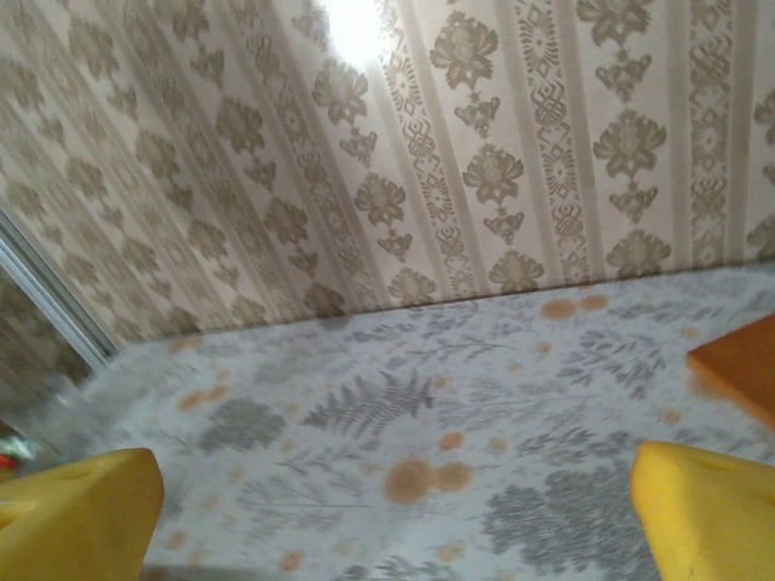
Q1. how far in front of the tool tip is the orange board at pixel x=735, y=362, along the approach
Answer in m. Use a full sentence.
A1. For the fingertips to be even with the orange board at pixel x=735, y=362, the arm must advance 0.26 meters.

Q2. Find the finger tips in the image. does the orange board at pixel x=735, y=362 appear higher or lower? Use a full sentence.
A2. The orange board at pixel x=735, y=362 is higher in the image.

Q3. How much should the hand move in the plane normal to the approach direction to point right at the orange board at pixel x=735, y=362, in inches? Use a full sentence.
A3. The in-plane displacement from the gripper axis to the orange board at pixel x=735, y=362 amounts to 12 inches to the right and 6 inches down.

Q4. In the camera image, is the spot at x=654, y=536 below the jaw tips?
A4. Yes.

